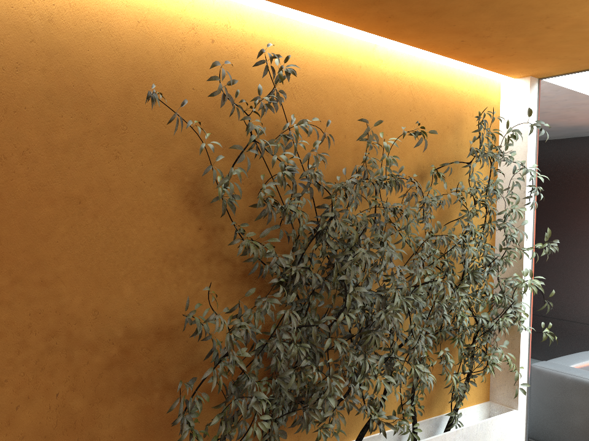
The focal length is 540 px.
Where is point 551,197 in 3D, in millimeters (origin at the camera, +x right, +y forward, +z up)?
(3456, 7355, 314)

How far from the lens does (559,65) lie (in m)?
3.93

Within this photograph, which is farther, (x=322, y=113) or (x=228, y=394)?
(x=322, y=113)

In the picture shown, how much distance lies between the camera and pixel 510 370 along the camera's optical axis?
14.2ft

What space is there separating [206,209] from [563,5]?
84.7 inches

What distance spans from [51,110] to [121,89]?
0.34 metres

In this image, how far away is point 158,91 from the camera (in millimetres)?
2695

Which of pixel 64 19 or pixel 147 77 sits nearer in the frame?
pixel 64 19

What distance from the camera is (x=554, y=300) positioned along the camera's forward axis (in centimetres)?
730

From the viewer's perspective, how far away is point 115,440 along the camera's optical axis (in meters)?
2.62

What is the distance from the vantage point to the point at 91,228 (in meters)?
2.52

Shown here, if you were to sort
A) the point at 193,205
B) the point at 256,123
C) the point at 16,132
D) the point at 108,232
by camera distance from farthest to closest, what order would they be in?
1. the point at 256,123
2. the point at 193,205
3. the point at 108,232
4. the point at 16,132

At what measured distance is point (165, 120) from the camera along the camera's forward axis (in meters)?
2.72

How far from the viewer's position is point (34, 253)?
2380mm

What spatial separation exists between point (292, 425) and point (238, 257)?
91cm

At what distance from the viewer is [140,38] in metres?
2.63

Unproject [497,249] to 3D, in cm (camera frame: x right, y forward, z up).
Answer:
(164, 443, -24)

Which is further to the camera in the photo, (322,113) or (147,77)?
(322,113)

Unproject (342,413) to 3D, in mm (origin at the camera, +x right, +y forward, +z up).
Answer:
(306, 3498, -1233)

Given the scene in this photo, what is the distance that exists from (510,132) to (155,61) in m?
2.58

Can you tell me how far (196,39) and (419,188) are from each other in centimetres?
161

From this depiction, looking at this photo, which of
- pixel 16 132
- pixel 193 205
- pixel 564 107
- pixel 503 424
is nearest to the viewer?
pixel 16 132

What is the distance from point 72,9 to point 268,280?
5.58ft
